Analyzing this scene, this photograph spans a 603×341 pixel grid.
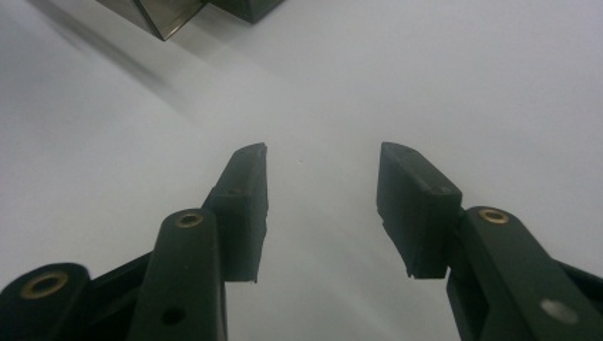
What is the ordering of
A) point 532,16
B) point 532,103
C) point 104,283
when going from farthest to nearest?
point 532,16, point 532,103, point 104,283

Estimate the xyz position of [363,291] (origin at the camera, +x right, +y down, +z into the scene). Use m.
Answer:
(0.027, 0.053, 0.135)

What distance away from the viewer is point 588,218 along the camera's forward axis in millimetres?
145

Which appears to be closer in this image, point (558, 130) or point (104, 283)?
point (104, 283)

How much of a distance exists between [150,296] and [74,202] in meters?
0.147

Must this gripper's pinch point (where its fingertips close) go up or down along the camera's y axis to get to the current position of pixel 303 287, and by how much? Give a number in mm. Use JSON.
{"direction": "down", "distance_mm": 46}

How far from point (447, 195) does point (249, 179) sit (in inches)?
1.92

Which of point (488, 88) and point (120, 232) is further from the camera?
point (488, 88)

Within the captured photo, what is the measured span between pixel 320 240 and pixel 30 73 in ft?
0.763

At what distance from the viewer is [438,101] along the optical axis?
181mm

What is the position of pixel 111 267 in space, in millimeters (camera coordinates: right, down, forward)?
(-90, 46, 146)

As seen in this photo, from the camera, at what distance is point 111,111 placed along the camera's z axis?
19.2 centimetres

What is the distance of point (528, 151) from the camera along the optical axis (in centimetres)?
16.3

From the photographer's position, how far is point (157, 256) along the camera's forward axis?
0.197 ft

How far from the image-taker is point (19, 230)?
15.8cm

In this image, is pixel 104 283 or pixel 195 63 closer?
pixel 104 283

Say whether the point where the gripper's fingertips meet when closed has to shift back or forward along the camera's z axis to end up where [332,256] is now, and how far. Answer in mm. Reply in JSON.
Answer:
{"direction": "forward", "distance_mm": 31}

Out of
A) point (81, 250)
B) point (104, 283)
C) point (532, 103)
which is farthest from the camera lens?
point (532, 103)

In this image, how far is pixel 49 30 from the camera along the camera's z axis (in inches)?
9.28

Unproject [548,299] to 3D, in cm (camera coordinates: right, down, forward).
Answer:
(4.1, 2.1, 5.0)

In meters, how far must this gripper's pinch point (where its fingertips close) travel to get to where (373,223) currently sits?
0.049

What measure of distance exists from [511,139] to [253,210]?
0.156 m

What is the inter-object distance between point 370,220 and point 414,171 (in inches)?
2.83

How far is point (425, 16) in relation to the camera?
0.708 ft

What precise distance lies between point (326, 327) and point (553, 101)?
0.177 meters

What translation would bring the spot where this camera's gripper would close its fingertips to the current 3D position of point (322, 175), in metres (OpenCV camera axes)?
(0.002, -0.004, 0.051)

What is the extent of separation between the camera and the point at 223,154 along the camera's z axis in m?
0.172
